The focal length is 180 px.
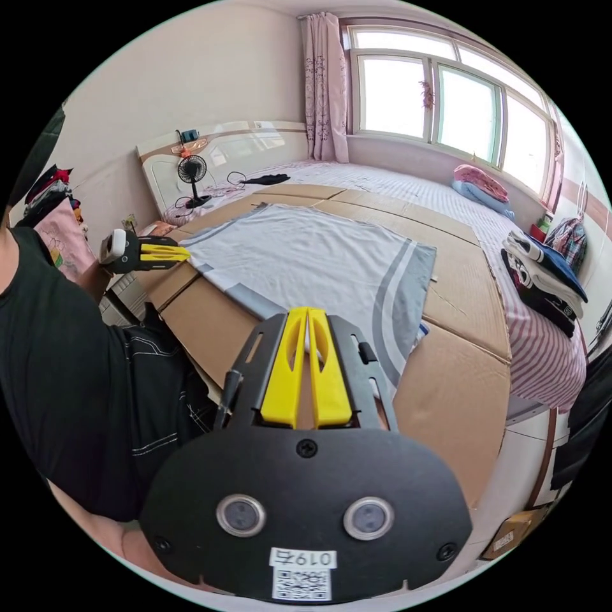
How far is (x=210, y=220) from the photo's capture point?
844mm

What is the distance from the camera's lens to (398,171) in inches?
85.53

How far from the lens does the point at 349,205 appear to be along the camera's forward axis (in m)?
0.856

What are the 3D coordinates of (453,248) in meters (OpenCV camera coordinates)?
(0.603, -0.250, 0.571)

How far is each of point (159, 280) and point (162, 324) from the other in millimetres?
230

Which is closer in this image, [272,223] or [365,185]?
[272,223]

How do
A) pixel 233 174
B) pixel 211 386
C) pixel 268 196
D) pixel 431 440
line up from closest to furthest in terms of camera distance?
pixel 431 440
pixel 211 386
pixel 268 196
pixel 233 174

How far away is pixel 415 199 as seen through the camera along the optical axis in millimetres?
1138

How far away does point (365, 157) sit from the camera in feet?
7.563

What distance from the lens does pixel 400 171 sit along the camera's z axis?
2168 mm

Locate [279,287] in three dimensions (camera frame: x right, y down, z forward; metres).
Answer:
(-0.074, -0.056, 0.446)

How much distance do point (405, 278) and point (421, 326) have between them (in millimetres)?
157

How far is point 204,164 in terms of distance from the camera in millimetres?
1046

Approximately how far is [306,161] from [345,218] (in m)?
2.755

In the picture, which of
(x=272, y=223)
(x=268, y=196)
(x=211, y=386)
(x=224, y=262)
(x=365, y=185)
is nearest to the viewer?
(x=211, y=386)

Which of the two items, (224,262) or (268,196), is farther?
(268,196)

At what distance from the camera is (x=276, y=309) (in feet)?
1.306

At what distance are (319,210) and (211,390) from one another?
2.682 ft

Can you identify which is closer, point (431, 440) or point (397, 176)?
point (431, 440)

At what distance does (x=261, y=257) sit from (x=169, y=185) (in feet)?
5.671

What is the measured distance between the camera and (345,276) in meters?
0.455

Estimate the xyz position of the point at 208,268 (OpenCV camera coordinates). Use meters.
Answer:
(-0.329, -0.135, 0.524)

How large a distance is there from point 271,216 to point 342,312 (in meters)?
0.630
